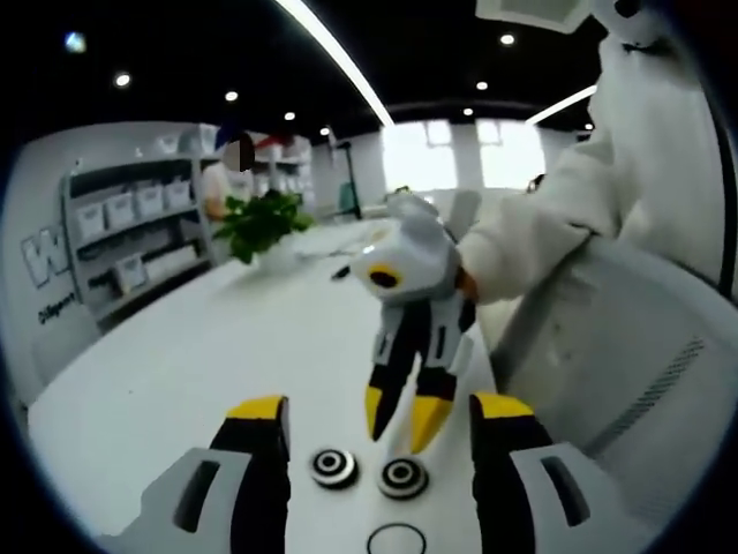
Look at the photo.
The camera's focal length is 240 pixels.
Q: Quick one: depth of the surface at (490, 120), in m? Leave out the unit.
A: 3.886
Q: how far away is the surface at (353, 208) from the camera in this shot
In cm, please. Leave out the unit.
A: 204.9
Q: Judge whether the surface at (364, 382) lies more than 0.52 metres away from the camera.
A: Nope.
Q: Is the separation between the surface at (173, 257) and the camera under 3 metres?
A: Yep.
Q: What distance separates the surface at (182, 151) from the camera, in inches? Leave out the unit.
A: 68.2
